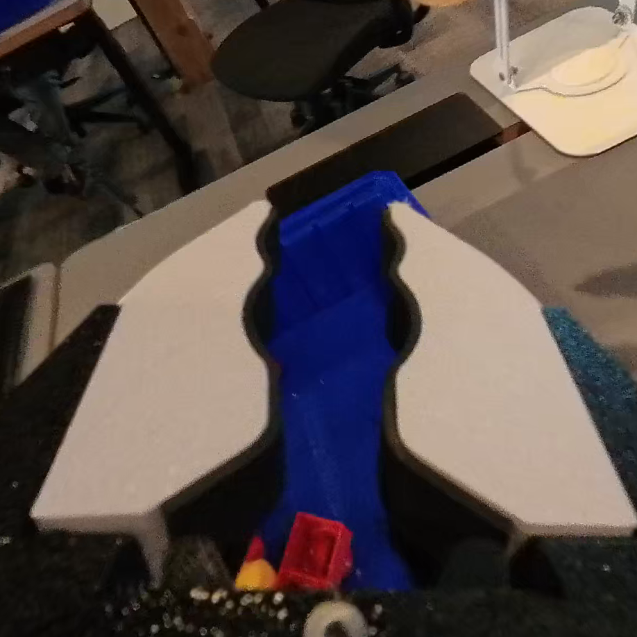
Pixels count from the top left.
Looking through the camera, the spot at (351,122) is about 65.4 centimeters away.
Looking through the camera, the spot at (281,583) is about 35.0 centimeters away.
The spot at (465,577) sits 6.1 centimeters from the camera.
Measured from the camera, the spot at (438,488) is 7.1 centimeters away.
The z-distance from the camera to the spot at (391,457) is 7.7 centimeters.
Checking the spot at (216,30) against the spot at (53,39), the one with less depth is the spot at (53,39).
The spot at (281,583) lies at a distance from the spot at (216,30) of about 309.0 centimeters.
